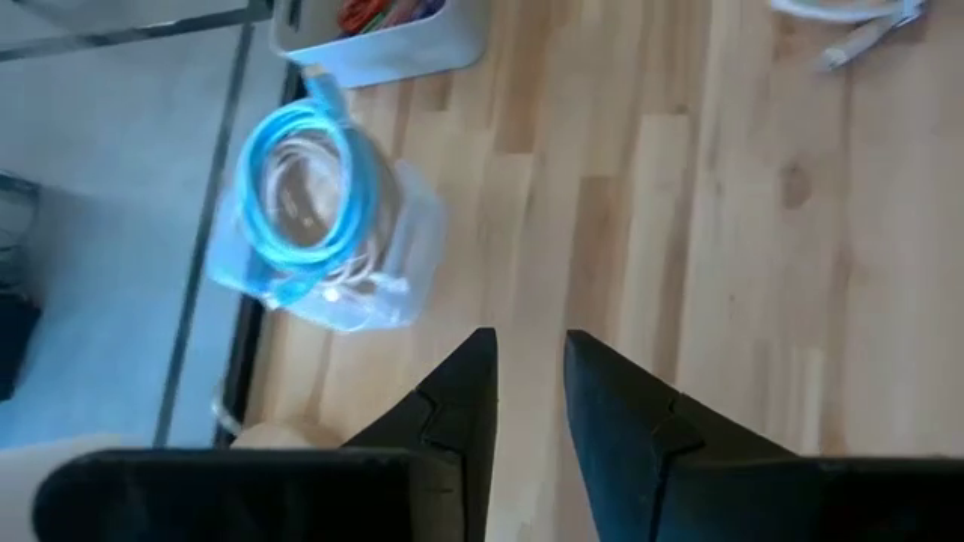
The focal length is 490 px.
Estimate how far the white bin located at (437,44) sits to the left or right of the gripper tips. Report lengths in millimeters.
53 millimeters to the left.
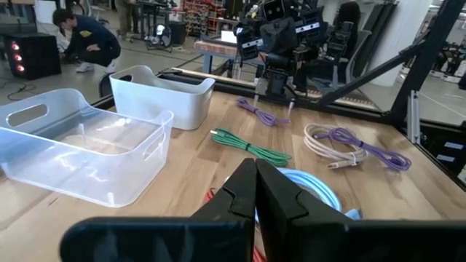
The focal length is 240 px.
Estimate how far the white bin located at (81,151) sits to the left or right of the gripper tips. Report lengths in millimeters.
168 millimeters to the left.
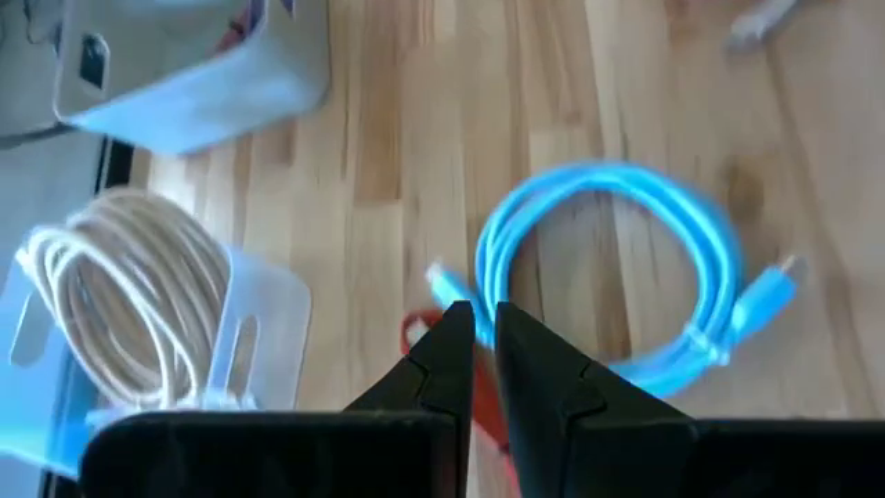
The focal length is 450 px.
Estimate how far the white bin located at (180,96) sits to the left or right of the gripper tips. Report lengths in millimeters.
196 millimeters to the left.
